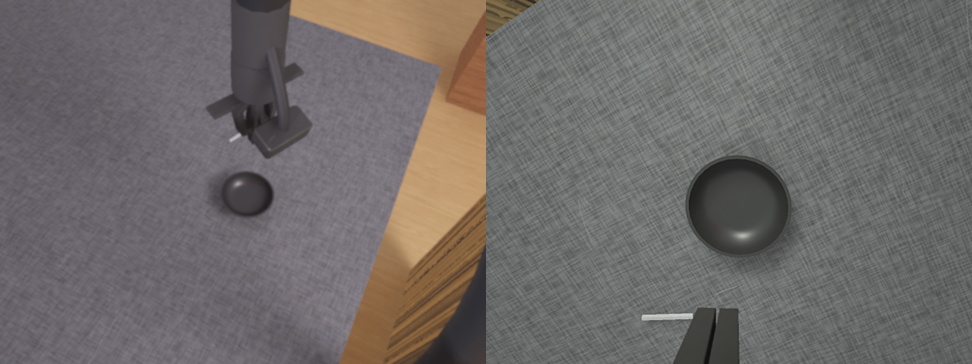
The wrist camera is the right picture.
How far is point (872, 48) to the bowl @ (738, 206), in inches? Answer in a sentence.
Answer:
In the real scene, point (872, 48) and the bowl @ (738, 206) are separated by 7.1 inches, point to point.
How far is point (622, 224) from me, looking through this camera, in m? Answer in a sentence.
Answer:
Point (622, 224) appears at a camera distance of 0.311 metres.
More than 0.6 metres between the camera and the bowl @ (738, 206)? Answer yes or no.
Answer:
No
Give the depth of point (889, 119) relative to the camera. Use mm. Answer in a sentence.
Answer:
Point (889, 119) is at a depth of 250 millimetres.
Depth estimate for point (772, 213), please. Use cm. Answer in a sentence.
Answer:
The depth of point (772, 213) is 27.7 centimetres.
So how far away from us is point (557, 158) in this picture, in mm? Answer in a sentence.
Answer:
The depth of point (557, 158) is 306 millimetres.
